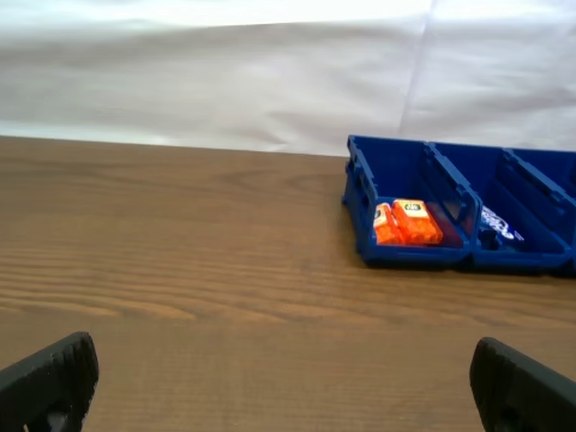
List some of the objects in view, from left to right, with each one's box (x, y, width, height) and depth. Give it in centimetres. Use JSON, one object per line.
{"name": "blue plastic bin", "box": [343, 136, 135, 129], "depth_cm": 48.3}
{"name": "orange packet", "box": [373, 203, 30, 42], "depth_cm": 40.0}
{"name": "orange packet", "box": [392, 199, 51, 46], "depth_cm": 39.1}
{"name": "blue white packet", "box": [479, 205, 45, 42], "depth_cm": 41.3}

